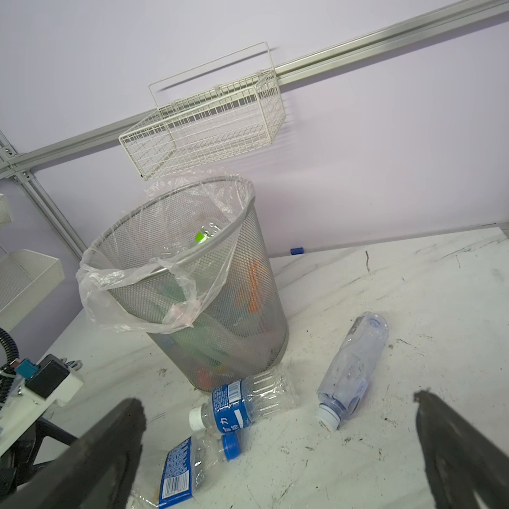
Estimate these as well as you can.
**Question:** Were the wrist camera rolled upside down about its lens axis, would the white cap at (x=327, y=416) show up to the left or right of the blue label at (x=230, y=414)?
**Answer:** left

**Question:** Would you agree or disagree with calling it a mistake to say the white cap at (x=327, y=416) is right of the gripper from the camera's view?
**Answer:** disagree

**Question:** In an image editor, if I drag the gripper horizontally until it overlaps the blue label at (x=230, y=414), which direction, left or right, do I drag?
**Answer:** left

